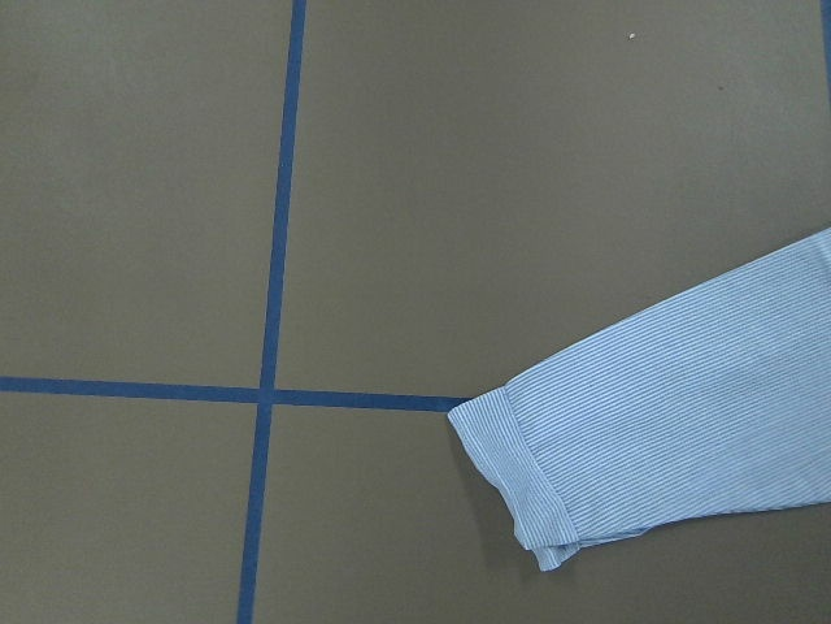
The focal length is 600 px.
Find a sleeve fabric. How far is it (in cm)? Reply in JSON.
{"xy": [688, 410], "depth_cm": 39.9}
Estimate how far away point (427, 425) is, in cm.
40.3
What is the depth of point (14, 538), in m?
0.392
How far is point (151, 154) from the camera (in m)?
0.431
